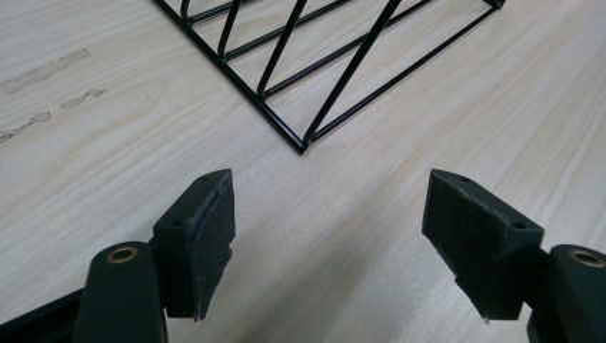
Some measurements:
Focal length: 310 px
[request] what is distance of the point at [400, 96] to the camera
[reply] 16.8 cm
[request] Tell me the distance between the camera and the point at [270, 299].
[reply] 11.5 cm
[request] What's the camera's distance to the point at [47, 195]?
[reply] 12.0 cm
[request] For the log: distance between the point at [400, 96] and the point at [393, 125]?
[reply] 2.0 cm
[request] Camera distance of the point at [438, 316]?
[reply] 12.0 cm
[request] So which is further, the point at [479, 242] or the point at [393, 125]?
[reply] The point at [393, 125]
